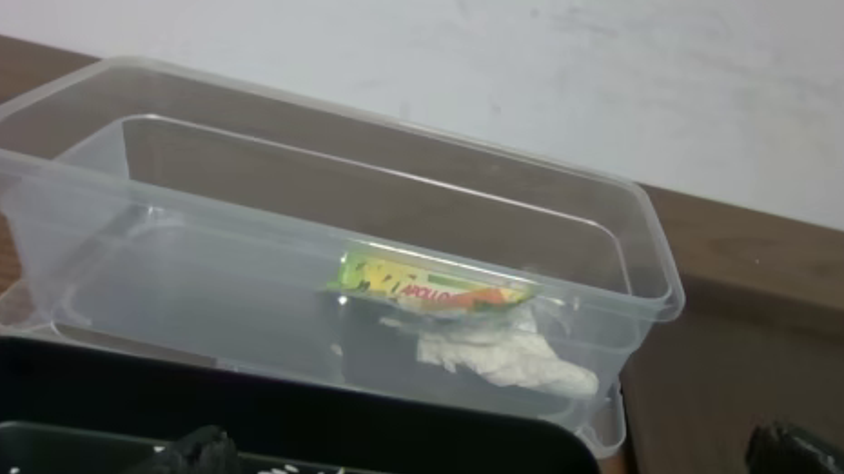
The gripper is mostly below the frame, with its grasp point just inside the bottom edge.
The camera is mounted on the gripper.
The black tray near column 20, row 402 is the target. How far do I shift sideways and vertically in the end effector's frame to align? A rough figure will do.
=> The alignment correction needed for the black tray near column 20, row 402 in gripper coordinates is 19 centimeters to the left and 9 centimeters down.
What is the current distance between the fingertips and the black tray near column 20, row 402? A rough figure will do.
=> The Euclidean distance from the gripper fingertips to the black tray is 24 centimeters.
